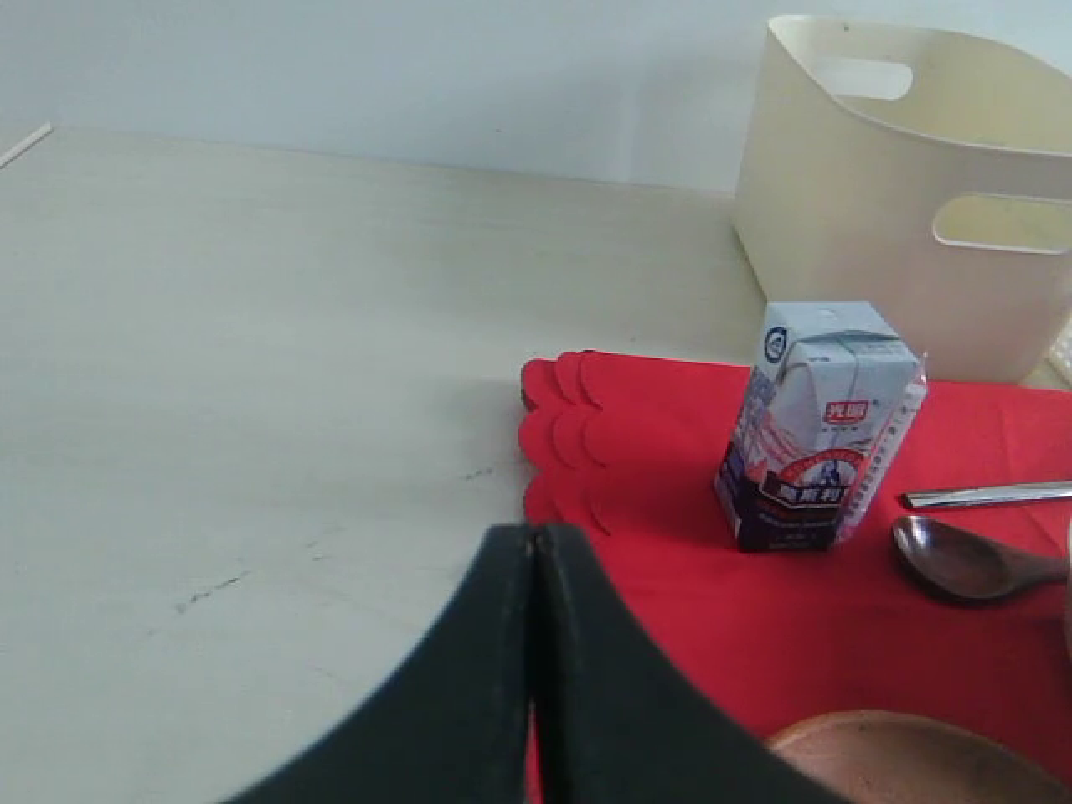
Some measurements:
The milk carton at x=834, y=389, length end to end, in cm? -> Somewhere around 10.6 centimetres.
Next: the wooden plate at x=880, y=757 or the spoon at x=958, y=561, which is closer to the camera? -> I'd say the wooden plate.
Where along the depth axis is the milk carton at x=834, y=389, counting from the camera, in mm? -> Around 295 millimetres.
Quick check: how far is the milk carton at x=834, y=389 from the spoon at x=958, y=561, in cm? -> Estimated: 11.8 centimetres.
